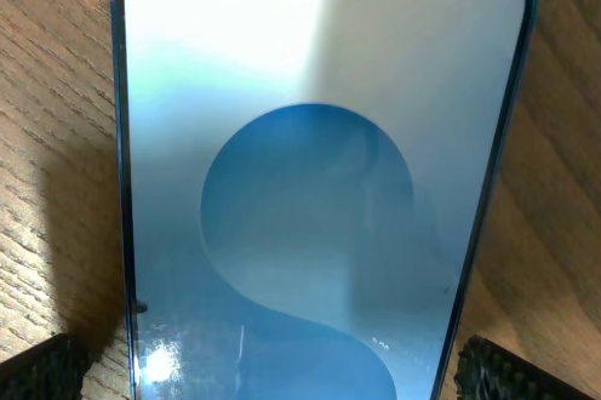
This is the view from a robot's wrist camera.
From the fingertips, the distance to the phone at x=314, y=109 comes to 59 millimeters.
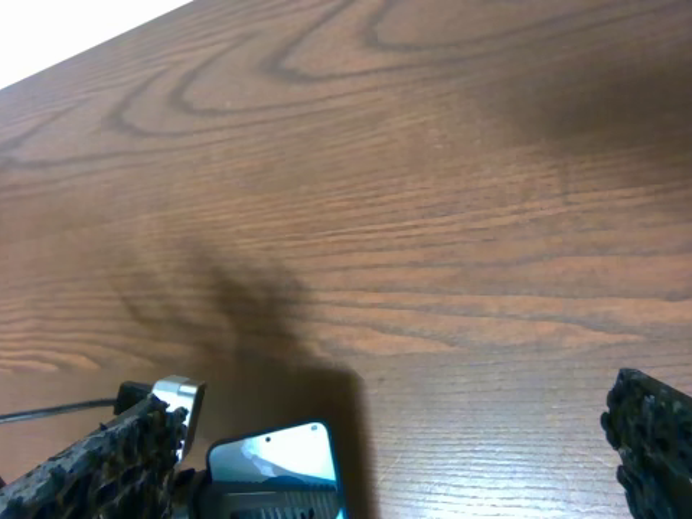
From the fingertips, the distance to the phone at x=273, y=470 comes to 223 millimeters.
